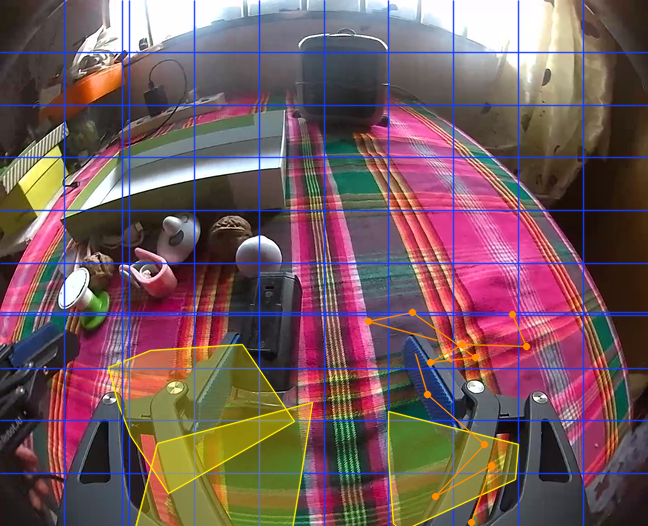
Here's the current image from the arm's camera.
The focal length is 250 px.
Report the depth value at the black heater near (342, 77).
approximately 23.3 centimeters
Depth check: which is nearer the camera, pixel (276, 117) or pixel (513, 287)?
pixel (513, 287)
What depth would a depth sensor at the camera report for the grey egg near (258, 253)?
approximately 13.0 centimeters
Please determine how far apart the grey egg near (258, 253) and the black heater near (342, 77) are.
approximately 25.4 centimeters
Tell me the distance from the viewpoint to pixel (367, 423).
approximately 9.5 centimeters
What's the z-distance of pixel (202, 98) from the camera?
approximately 39.9 centimeters
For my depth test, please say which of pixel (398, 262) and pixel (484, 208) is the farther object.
pixel (484, 208)
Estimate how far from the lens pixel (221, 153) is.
approximately 24.4 centimeters
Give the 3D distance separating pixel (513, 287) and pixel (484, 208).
approximately 9.0 centimeters
